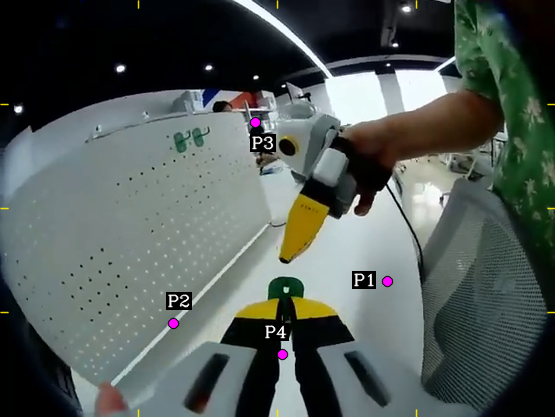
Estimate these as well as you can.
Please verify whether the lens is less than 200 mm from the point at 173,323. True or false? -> False.
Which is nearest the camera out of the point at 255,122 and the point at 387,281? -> point at 387,281
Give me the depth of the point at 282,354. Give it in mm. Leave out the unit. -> 203
